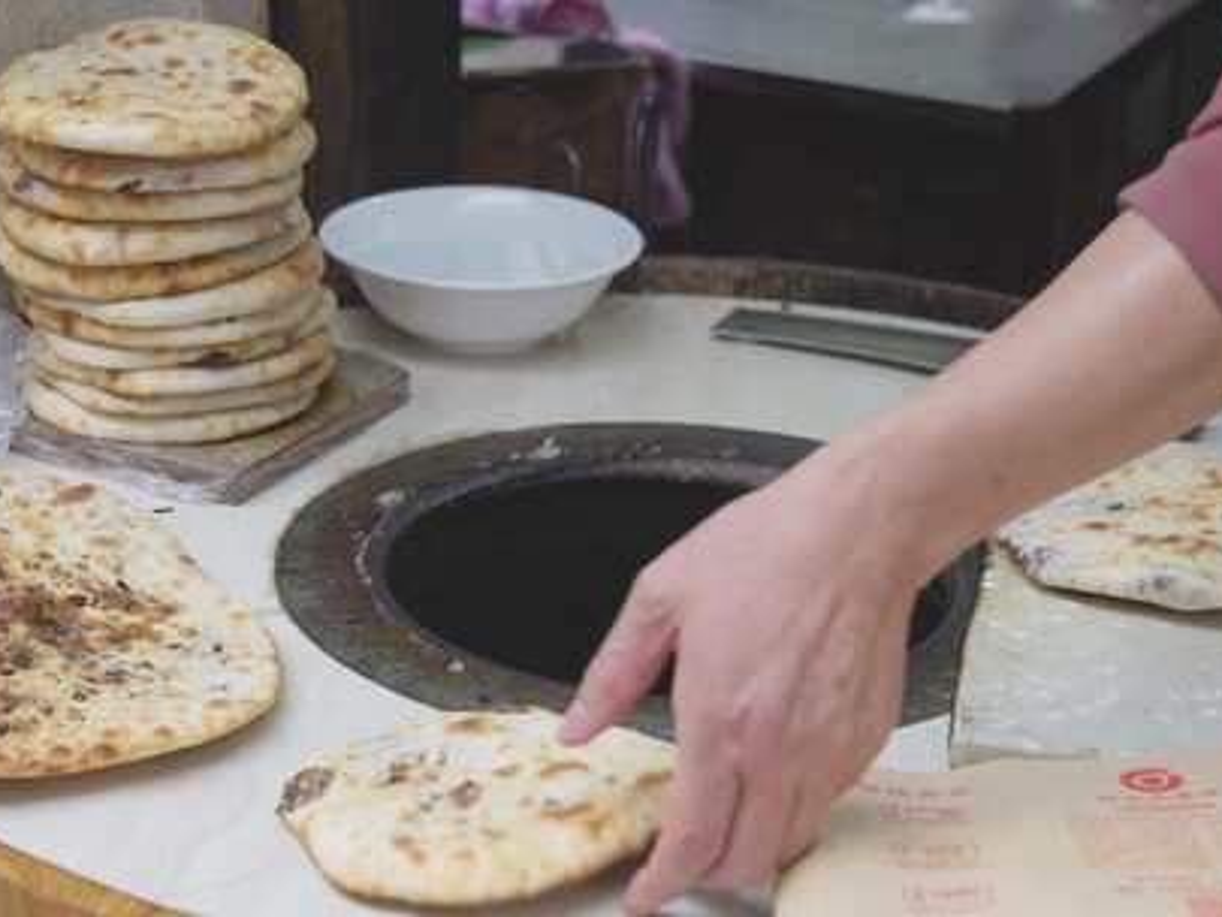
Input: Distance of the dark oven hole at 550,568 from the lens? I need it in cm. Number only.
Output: 169.1
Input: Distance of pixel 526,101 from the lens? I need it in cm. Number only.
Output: 234.1
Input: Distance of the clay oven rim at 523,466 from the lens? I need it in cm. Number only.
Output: 162.0
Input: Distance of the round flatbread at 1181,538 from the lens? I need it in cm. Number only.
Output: 149.3
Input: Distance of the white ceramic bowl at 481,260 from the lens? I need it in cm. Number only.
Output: 179.3
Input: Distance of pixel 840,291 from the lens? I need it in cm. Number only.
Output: 185.3
